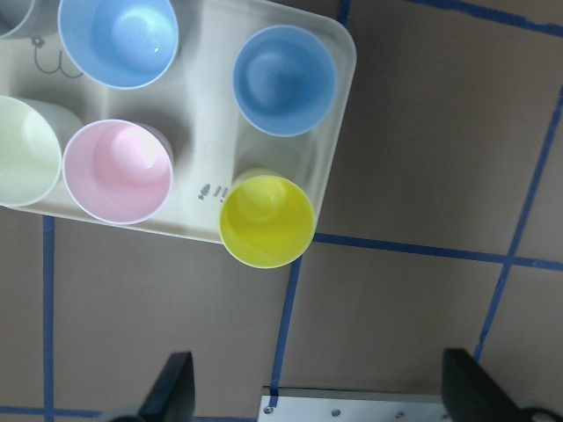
The IKEA cup seen at (116, 160) lies ahead of the gripper tips, along the gripper axis, by 21.6 cm.
Relative to the gripper's fingertips, the tray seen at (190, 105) is positioned 9.8 cm left, 13.0 cm up and 22.0 cm forward.
Relative to the end effector, the IKEA cup seen at (116, 160) falls on the left.
Aligning the fingers with the IKEA cup seen at (116, 160), as seen in the wrist camera, takes a vertical move of 8.0 cm up.
